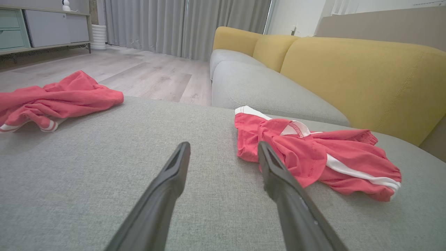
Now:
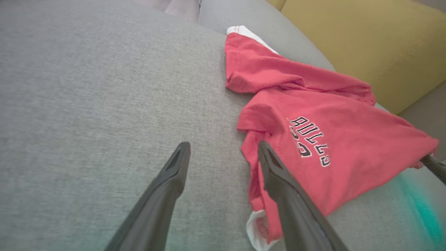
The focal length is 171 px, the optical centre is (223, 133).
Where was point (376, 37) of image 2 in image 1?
[370, 78]
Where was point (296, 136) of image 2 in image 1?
hidden
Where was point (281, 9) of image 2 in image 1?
[280, 71]
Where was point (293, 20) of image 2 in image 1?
[293, 76]
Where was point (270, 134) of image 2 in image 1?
hidden
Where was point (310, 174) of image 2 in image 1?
hidden
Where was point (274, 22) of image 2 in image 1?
[274, 85]
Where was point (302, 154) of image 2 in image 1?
hidden
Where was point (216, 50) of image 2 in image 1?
[228, 128]
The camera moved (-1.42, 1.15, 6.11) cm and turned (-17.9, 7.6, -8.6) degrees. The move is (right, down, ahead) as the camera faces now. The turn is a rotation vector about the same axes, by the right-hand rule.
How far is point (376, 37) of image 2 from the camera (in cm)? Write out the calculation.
Same point in image 1: (370, 78)
Lens distortion: too large to triangulate
Depth ≈ 62.4 cm
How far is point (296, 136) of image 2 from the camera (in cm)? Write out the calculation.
Same point in image 1: hidden, so can't triangulate
Depth ≈ 16.2 cm
